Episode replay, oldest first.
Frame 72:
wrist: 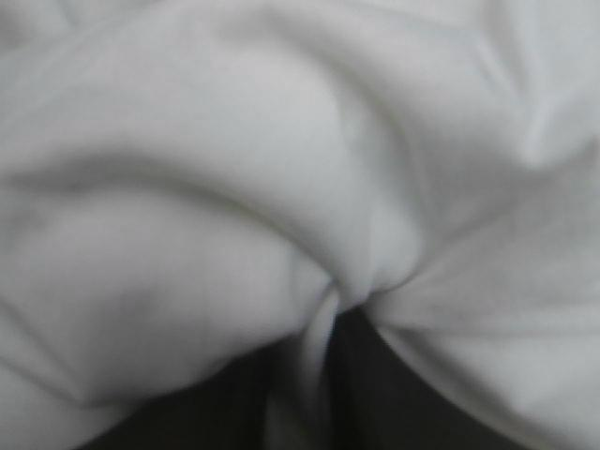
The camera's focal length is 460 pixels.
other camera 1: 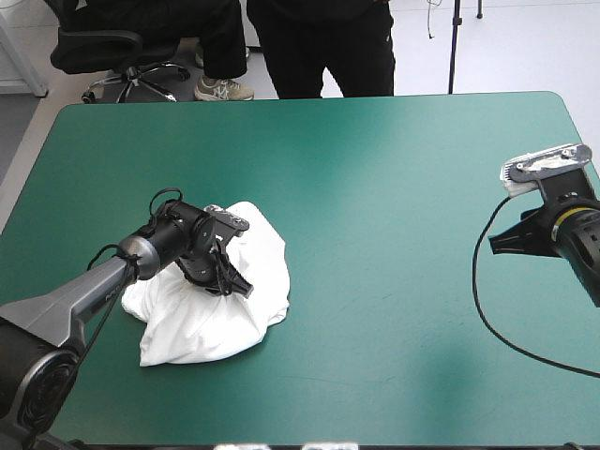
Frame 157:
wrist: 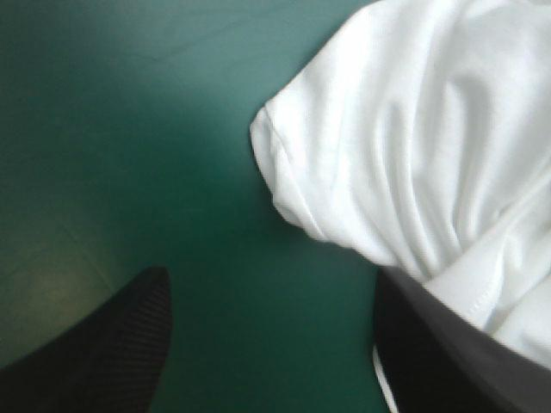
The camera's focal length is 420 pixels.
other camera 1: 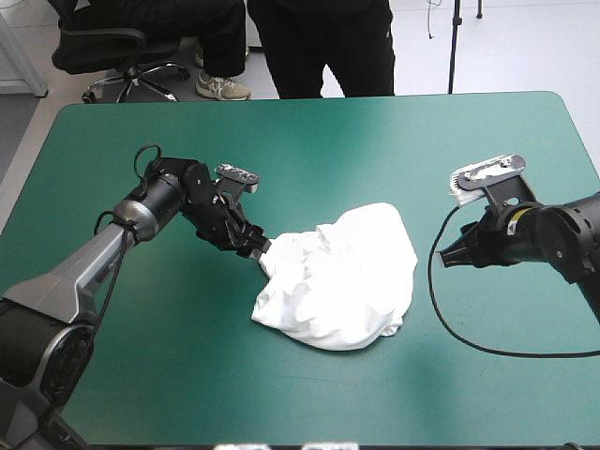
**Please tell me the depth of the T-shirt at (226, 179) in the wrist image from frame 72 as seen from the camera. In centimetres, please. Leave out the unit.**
10.0

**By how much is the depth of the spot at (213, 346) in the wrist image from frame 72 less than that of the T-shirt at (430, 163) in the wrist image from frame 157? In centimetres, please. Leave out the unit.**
7.9

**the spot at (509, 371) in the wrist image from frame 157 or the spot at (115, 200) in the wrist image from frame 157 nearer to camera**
spot at (509, 371) in the wrist image from frame 157

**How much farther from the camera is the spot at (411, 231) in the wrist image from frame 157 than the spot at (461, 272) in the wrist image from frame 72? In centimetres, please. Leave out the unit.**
5.5

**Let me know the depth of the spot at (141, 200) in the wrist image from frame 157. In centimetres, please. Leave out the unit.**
16.7

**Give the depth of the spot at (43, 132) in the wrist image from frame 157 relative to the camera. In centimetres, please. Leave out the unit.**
15.9

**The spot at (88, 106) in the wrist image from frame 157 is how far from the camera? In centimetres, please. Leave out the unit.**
16.0

